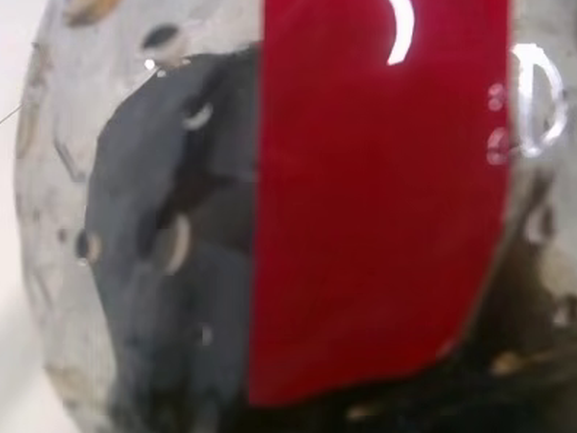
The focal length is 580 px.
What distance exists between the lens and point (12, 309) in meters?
0.23

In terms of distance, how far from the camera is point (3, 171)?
28.3 centimetres

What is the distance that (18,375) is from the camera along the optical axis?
205 mm

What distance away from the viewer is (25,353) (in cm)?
21.1
